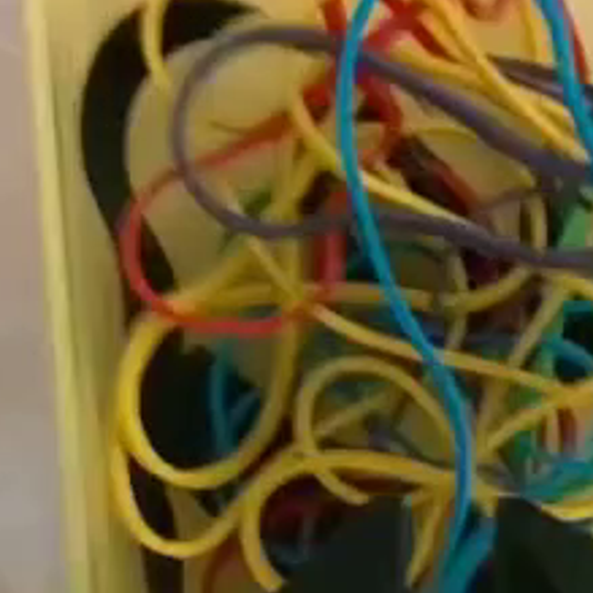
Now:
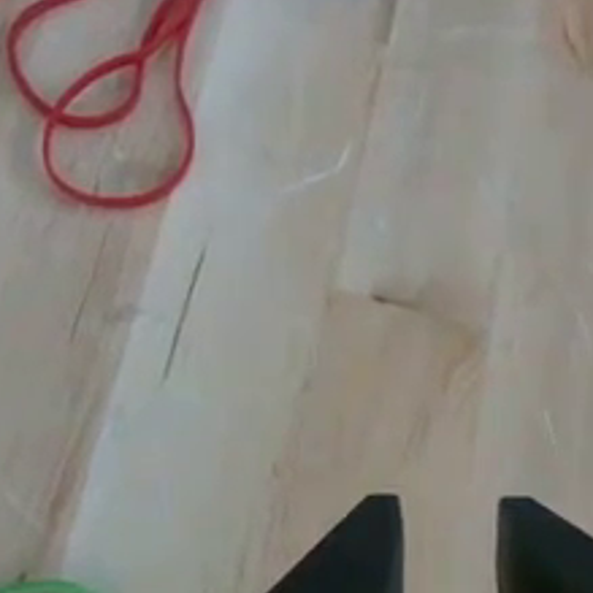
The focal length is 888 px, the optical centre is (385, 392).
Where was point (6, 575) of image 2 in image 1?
out of view
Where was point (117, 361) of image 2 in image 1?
out of view
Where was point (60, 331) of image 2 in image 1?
out of view
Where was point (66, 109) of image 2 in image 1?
out of view
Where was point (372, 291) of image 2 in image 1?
out of view
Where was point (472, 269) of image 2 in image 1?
out of view
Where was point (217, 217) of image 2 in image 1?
out of view
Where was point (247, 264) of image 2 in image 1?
out of view
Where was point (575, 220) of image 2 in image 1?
out of view
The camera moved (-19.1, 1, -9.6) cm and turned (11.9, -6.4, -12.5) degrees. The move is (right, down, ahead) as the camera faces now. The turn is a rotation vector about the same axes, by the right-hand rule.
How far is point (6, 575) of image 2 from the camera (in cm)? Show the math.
Same point in image 1: out of view, so can't triangulate
Estimated depth ≈ 19.0 cm
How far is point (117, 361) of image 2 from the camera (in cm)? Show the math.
Same point in image 1: out of view, so can't triangulate
Estimated depth ≈ 20.9 cm
